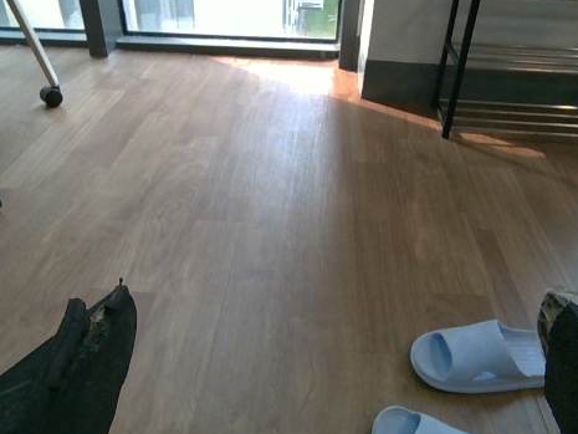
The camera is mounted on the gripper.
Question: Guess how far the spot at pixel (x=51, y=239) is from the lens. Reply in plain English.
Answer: The spot at pixel (x=51, y=239) has a depth from the camera of 89.1 cm.

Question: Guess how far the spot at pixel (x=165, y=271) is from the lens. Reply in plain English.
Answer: The spot at pixel (x=165, y=271) has a depth from the camera of 82.7 cm.

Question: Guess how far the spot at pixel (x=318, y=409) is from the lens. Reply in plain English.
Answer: The spot at pixel (x=318, y=409) has a depth from the camera of 63.7 cm.

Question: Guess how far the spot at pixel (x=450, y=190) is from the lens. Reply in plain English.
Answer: The spot at pixel (x=450, y=190) has a depth from the camera of 104.6 cm.

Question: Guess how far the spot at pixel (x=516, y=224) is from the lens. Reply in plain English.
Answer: The spot at pixel (x=516, y=224) has a depth from the camera of 94.8 cm.

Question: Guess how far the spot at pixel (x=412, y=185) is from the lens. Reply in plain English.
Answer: The spot at pixel (x=412, y=185) has a depth from the camera of 105.9 cm.

